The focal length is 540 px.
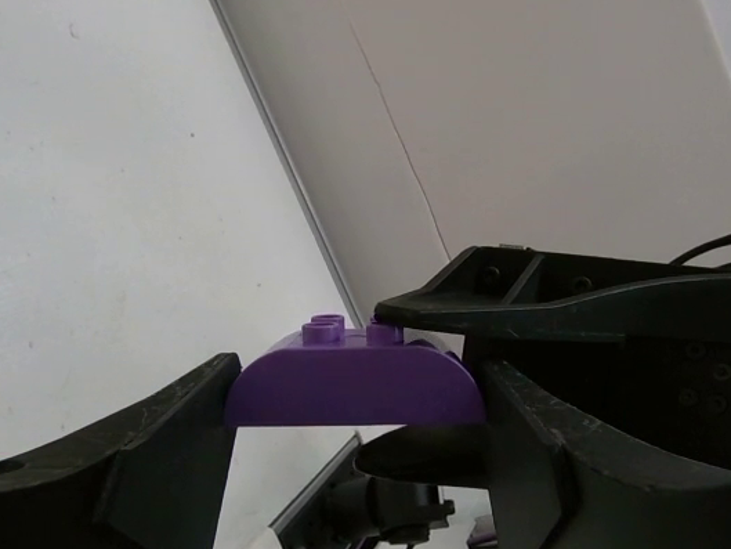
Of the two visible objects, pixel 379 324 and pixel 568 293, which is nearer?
pixel 379 324

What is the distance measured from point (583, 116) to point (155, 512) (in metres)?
0.722

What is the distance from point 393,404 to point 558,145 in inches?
26.15

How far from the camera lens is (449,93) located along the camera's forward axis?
2.461 feet

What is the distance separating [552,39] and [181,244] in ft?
1.697

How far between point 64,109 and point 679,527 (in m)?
0.568

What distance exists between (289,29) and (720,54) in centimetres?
57.3

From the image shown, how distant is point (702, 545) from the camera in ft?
0.157

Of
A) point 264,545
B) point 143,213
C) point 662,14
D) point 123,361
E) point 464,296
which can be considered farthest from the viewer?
point 662,14

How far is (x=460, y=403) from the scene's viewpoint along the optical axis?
0.125m

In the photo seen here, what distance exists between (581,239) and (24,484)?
0.738m

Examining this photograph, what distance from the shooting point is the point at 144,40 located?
24.66 inches

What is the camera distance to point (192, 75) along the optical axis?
0.681 metres

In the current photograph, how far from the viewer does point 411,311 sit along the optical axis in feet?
0.424

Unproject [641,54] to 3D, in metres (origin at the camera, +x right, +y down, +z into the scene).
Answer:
(0.335, -0.266, 0.658)

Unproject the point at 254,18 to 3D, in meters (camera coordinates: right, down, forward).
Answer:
(-0.168, -0.389, 0.846)

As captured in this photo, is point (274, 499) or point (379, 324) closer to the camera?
point (379, 324)

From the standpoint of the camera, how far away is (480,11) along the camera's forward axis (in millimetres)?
717

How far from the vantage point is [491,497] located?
123mm

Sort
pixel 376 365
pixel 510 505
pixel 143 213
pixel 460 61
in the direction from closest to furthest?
pixel 510 505, pixel 376 365, pixel 143 213, pixel 460 61

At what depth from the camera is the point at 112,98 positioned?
55.2 centimetres

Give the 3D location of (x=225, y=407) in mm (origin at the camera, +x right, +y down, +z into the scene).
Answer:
(-34, 32, 129)
